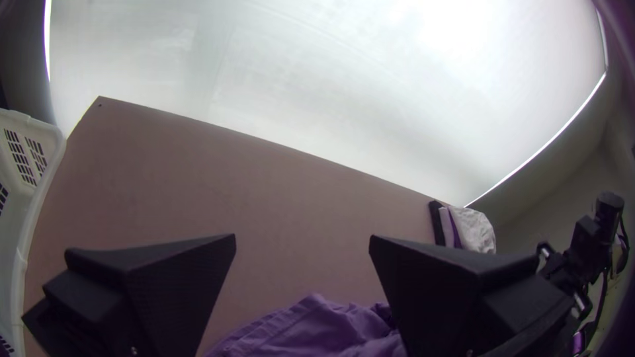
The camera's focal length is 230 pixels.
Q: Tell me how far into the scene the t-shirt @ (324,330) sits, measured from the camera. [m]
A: 0.280 meters
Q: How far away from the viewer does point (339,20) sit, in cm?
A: 35.6 centimeters
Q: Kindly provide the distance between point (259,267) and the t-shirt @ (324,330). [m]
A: 0.135 meters
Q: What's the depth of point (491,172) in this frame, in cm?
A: 78.4 centimeters
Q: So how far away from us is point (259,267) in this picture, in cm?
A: 30.5 centimeters
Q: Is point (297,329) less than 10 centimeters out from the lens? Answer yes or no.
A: No
